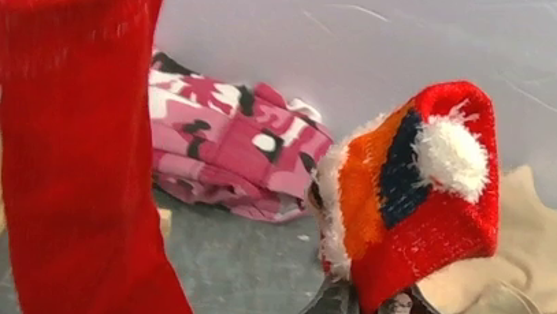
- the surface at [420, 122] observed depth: 10.5cm.
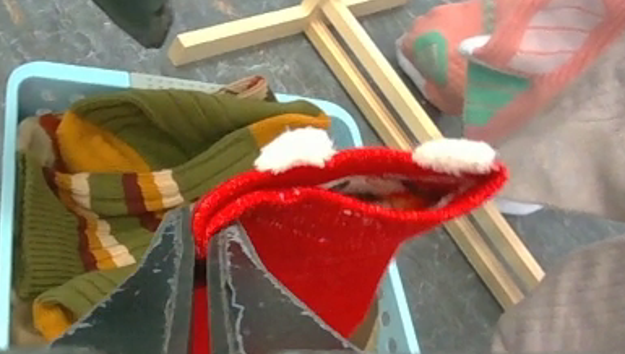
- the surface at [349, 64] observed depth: 57.0cm.
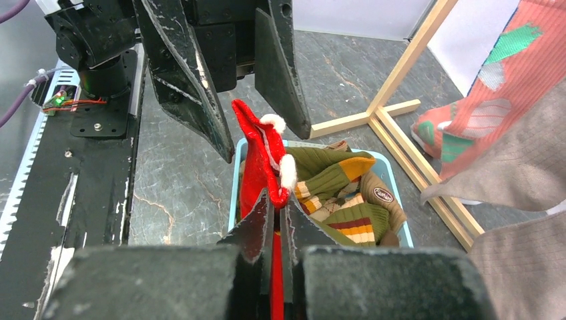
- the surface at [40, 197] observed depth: 34.7cm.
